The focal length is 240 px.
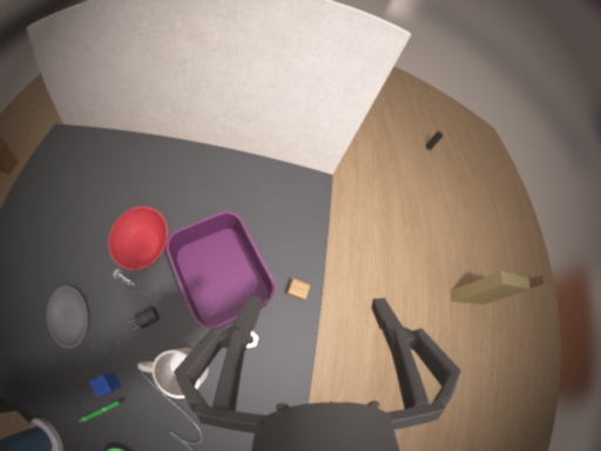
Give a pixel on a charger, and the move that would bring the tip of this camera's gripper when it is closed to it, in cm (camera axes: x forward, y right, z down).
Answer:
(146, 317), offset (12.6, -26.4, 8.8)

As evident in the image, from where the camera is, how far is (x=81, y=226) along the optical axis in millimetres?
349

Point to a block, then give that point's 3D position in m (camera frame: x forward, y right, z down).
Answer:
(298, 289), at (0.402, -0.003, 0.112)

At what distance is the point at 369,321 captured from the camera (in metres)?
1.247

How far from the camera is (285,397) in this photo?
32.4 cm

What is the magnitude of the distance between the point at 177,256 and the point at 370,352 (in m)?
1.196

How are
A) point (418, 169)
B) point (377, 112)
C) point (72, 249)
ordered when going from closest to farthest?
point (72, 249), point (418, 169), point (377, 112)

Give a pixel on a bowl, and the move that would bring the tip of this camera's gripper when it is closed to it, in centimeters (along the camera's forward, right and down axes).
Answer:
(137, 239), offset (19.7, -32.5, -3.6)

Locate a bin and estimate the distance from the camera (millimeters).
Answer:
(218,269), 396 millimeters

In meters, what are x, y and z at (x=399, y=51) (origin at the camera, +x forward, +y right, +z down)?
(0.301, 0.171, -0.300)

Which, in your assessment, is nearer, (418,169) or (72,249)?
(72,249)

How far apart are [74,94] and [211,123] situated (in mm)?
487

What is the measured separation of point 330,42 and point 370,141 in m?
1.832

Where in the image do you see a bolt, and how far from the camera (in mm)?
(122, 277), 329 mm

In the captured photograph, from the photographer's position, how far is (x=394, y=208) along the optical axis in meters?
1.686

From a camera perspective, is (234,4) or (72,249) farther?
(72,249)

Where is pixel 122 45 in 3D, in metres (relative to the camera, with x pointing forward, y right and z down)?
(0.294, -0.384, -0.389)

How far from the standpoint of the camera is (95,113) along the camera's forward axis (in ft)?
1.493

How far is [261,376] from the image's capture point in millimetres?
333

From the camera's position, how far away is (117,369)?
0.265m

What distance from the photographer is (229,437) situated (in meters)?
0.266

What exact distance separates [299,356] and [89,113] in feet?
2.826

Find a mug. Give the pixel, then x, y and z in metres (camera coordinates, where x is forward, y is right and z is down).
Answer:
(166, 371), at (0.269, -0.205, 0.223)
